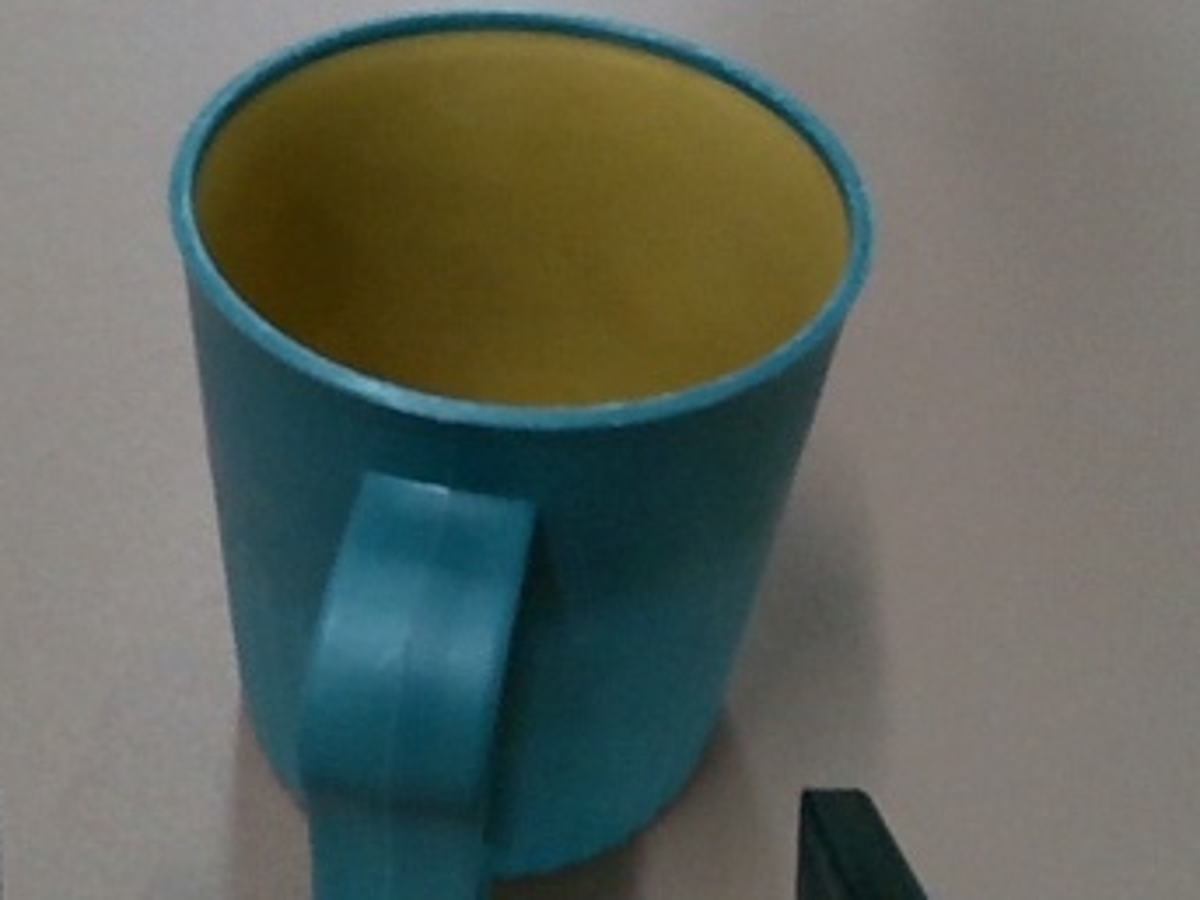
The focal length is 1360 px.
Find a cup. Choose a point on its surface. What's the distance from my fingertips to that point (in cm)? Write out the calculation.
Where the fingertips would meet: at (405, 812), depth ~ 16.4 cm
Cup: at (523, 267), depth ~ 20.2 cm
Ahead = object depth - fingertip depth = 20.2 - 16.4 = 3.8 cm
Right of the fingertips ~ 1.5 cm
Down from the fingertips ~ -6.7 cm
Distance = sqrt(ahead**2 + right**2 + down**2) = sqrt(3.8**2 + 1.5**2 + (-6.7)**2) = 7.8 cm
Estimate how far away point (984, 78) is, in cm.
37.2
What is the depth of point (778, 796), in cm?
19.9
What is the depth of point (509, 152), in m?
0.193
